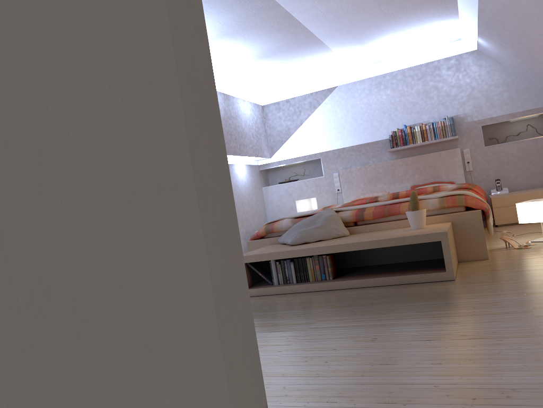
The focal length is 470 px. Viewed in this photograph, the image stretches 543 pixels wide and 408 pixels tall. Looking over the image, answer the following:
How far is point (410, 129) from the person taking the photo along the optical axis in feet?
20.6

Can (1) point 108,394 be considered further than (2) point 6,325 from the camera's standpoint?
No

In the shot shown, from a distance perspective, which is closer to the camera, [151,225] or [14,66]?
[151,225]

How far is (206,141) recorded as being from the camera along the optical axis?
4.57ft

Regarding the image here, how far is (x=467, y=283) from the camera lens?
2.76m

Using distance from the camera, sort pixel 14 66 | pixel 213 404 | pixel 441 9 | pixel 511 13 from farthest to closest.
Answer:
pixel 441 9
pixel 511 13
pixel 14 66
pixel 213 404

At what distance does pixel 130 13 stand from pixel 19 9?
0.45m

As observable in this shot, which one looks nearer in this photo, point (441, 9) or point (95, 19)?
point (95, 19)

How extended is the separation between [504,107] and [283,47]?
9.71 feet

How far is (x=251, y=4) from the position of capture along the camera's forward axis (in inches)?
160

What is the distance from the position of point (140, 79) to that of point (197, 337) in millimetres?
751

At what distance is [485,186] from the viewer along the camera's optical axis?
20.1 ft

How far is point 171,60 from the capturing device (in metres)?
1.31

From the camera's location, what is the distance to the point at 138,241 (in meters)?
1.39

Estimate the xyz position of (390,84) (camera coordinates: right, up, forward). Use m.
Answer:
(1.65, 1.65, 6.53)

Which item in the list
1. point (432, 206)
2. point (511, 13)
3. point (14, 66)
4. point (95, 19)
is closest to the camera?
point (95, 19)

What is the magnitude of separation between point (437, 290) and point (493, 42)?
12.5 feet

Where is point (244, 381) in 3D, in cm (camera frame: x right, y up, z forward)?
(-8, -52, 138)

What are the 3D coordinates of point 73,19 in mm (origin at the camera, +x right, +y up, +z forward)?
(-606, 564, 1439)

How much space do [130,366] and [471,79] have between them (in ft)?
19.6

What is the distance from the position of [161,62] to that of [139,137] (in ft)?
0.73

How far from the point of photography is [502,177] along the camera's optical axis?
6051 millimetres

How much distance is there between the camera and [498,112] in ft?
19.8
